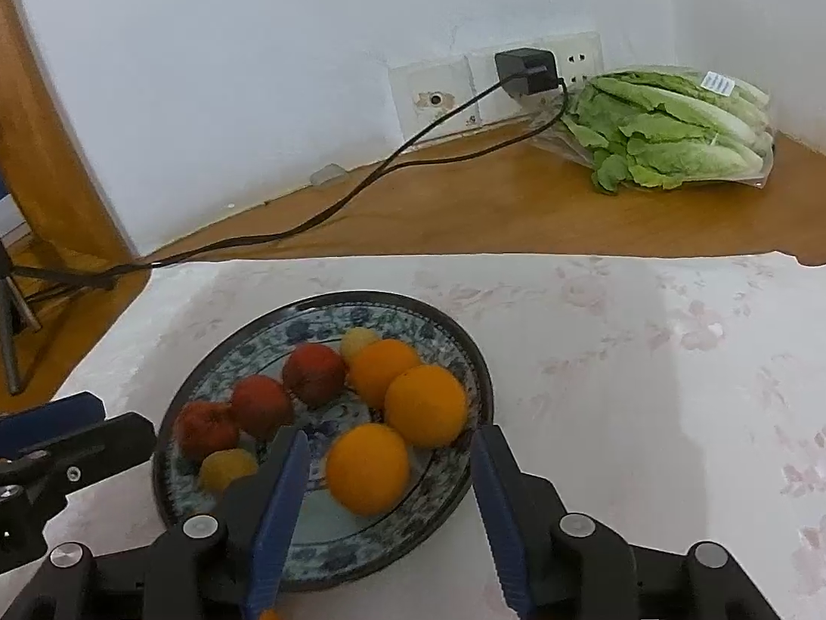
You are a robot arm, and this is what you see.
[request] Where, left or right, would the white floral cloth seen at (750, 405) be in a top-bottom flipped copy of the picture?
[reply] right
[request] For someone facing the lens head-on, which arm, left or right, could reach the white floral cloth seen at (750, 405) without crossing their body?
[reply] left
